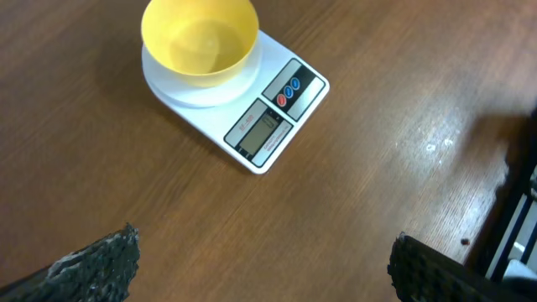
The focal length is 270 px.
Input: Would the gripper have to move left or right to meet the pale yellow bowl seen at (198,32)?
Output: Left.
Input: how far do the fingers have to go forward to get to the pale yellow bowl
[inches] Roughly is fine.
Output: Around 11 in.
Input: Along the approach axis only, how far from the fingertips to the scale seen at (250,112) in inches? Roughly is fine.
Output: Around 9 in.
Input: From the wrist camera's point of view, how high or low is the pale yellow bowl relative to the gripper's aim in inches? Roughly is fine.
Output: 2 in up.
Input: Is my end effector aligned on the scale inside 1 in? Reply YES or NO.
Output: NO.
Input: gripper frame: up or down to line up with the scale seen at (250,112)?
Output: Down.
